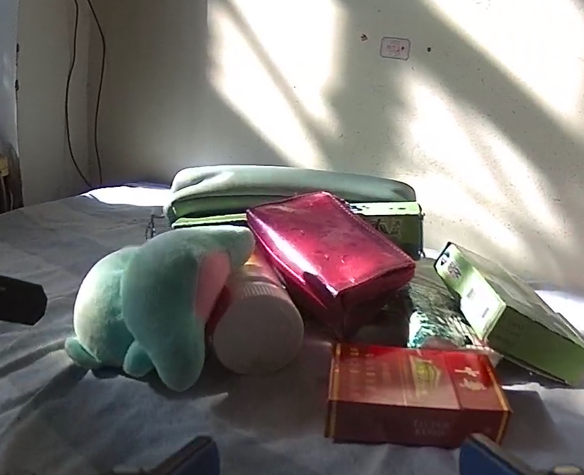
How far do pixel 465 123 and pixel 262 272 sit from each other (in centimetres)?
31.3

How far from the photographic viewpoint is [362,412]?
20.1 cm

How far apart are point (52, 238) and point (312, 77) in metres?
0.35

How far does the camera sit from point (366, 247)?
0.30m

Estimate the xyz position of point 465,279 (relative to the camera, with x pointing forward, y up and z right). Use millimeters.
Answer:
(302, -26, 113)

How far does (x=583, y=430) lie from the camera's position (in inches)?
8.24

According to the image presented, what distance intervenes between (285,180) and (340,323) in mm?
152

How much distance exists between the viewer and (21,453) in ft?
0.60

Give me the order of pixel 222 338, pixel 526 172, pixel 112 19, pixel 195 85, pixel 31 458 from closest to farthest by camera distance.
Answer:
pixel 31 458, pixel 222 338, pixel 526 172, pixel 195 85, pixel 112 19

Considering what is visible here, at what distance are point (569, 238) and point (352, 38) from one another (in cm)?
32.3

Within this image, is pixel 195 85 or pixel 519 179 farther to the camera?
pixel 195 85

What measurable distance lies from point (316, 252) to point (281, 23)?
397 mm

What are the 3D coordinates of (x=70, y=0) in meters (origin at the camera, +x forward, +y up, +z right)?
(0.722, 0.433, -0.393)

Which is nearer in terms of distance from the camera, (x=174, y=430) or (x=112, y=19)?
(x=174, y=430)

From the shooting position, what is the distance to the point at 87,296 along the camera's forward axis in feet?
0.81

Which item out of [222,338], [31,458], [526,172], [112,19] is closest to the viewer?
[31,458]

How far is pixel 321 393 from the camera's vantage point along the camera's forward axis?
242 millimetres

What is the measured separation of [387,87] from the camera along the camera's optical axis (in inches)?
20.34

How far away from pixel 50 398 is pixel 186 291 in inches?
3.81

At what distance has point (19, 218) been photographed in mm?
557

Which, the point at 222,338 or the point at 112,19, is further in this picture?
the point at 112,19

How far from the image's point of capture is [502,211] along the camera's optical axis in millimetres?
474

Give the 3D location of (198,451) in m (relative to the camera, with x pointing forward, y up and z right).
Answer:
(0.112, -0.052, -0.025)
